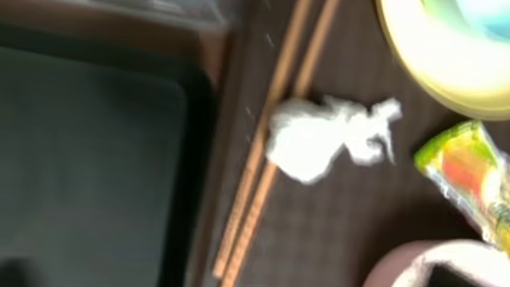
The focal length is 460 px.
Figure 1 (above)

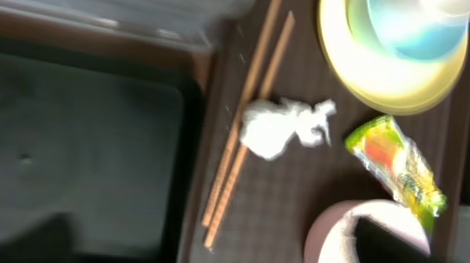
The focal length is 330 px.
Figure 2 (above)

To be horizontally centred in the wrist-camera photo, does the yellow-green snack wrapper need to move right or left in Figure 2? Left
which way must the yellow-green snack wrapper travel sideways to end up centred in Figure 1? Left
